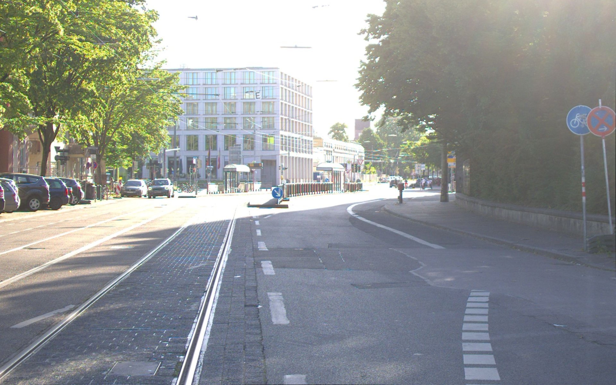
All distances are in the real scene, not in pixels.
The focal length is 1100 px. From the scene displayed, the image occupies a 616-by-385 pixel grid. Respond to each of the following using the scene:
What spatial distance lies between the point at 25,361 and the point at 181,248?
546 inches

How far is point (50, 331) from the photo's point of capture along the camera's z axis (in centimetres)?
1075

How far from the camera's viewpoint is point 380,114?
60.1m

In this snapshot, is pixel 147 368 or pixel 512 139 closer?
pixel 147 368

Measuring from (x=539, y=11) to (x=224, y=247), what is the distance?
38.6 ft

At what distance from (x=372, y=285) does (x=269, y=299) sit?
8.26 ft

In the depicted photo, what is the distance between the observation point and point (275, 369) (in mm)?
8752

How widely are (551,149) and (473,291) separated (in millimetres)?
17575

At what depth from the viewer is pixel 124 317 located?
11750 millimetres

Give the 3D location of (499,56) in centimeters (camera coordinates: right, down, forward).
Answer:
(576, -389, 3273)

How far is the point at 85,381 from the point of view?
8.08 metres

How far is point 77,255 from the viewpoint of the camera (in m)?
20.7

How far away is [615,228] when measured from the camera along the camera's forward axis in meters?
25.6

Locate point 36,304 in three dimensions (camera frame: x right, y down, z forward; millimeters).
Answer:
(-3148, 1349, 12828)

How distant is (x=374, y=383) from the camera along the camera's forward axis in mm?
8087

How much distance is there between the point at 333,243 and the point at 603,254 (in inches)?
266

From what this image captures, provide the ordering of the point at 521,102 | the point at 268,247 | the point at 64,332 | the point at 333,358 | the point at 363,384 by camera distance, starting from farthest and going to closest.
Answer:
the point at 521,102
the point at 268,247
the point at 64,332
the point at 333,358
the point at 363,384

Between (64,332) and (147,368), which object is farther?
(64,332)

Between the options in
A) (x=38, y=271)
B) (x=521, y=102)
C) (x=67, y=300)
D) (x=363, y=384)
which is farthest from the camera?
(x=521, y=102)

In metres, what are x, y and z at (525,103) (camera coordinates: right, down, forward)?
(6.42, -2.48, 32.14)

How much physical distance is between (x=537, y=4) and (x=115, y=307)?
2033 cm

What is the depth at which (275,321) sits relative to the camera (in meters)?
11.4

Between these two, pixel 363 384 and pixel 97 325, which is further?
pixel 97 325
